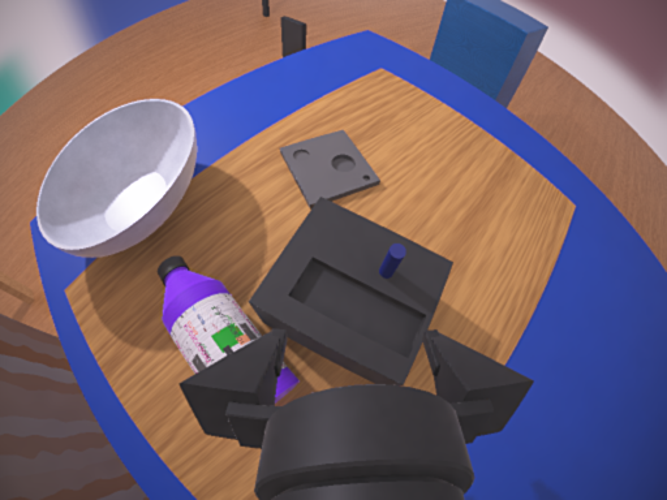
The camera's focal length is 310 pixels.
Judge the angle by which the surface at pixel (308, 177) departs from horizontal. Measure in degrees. 0°
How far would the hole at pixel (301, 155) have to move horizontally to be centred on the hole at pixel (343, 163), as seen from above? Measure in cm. 5 cm
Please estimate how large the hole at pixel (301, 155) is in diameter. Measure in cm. 2 cm
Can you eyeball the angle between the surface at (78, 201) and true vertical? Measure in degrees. 48°
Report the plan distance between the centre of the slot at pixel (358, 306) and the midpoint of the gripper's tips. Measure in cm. 4 cm
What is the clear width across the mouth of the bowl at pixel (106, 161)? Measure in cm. 21 cm
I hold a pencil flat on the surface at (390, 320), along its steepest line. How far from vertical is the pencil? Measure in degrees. 90°
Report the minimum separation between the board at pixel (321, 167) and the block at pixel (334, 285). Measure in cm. 3 cm
